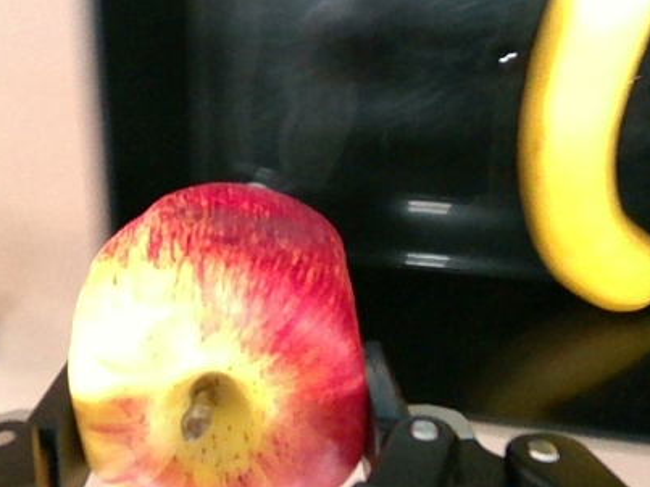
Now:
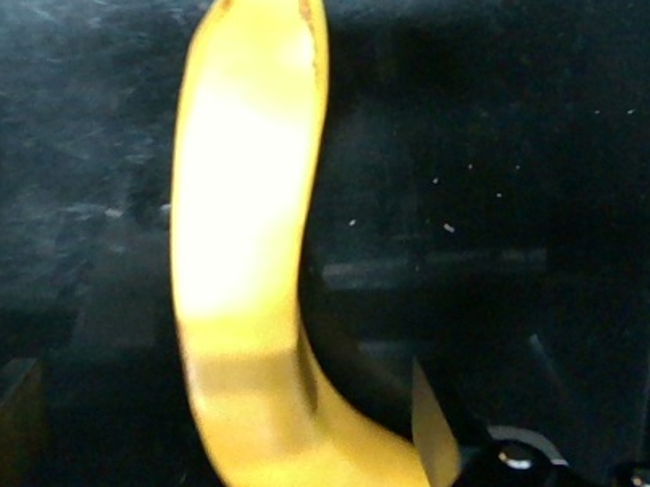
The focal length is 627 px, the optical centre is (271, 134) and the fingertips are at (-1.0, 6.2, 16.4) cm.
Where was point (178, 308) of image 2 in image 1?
[545, 118]
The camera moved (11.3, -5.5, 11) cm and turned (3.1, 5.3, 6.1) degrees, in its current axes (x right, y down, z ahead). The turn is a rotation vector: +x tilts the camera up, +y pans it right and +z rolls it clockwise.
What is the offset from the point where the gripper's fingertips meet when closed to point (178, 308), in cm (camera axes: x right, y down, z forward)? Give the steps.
Match in image 1: (545, 118)
Lens distortion: small
Without the rotation = (545, 118) rotated by (-3.1, -5.3, -6.1) degrees = (477, 127)
Disparity in x = 477 - 178 = 299 px
Pixels from centre = 477 - 271 = 206 px
Depth = (focal length * move right - pixels from centre * move ahead) / disparity = (627 * 11.3 - 206 * 11) / 299 = (7085.1 - 2266) / 299 = 4819.1 / 299 = 16.1 cm
Right of the camera = (x - centre x) * depth / focal length = (178 - 271) * 16.1 / 627 = -2.4 cm
Down from the camera = (y - centre y) * depth / focal length = (308 - 134) * 16.1 / 627 = 4.5 cm
Offset = (right, down, depth) - fingertips = (-2.4, 4.5, 16.1) - (-1.0, 6.2, 16.4) = (-1.4, -1.7, -0.3) cm
Would closing now pinch that exact spot? maybe
